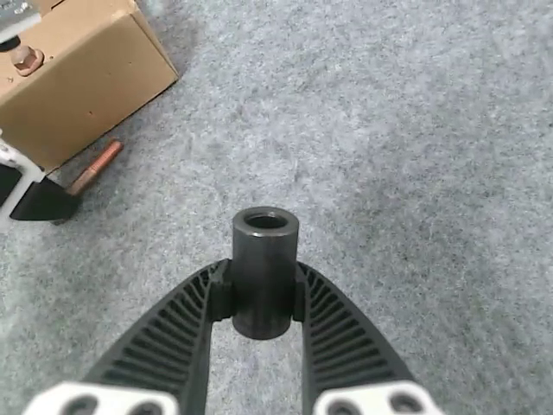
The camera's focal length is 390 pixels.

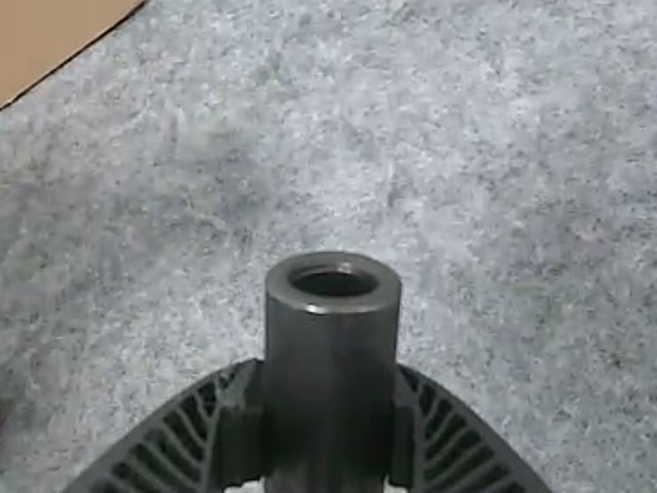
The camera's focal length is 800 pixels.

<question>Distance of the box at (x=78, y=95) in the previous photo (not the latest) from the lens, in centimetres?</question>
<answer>27.0 centimeters.</answer>
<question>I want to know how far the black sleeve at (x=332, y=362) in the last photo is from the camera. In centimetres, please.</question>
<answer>11.3 centimeters.</answer>
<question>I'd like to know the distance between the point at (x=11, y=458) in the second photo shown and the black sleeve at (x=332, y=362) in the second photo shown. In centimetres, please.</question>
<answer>18.2 centimeters.</answer>
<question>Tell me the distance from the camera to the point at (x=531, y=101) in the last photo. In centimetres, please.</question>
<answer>24.9 centimeters.</answer>
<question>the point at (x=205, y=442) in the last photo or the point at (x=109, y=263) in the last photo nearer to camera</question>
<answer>The point at (x=205, y=442) in the last photo.</answer>
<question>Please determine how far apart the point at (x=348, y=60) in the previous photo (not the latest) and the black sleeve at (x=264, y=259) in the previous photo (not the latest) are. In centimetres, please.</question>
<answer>20.3 centimeters.</answer>
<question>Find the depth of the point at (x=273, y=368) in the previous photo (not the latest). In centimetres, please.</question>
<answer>21.3 centimeters.</answer>
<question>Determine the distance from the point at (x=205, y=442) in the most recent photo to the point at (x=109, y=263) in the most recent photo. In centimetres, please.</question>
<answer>17.4 centimeters.</answer>
